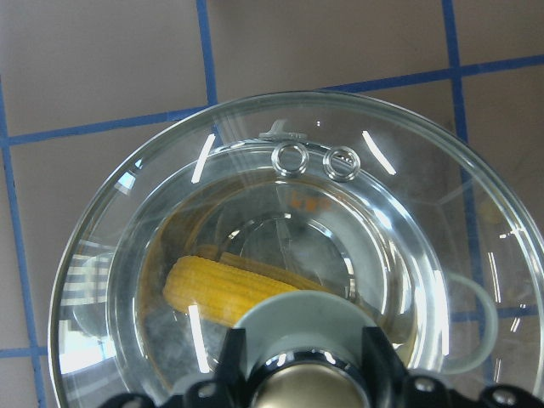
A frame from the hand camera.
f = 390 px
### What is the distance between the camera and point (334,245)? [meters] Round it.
0.30 meters.

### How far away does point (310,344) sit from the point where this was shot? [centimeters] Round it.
15 centimeters.

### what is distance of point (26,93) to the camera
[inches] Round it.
17 inches.

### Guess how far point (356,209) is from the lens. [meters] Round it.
0.28 meters.

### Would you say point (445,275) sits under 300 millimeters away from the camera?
Yes.

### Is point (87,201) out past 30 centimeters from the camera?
Yes.

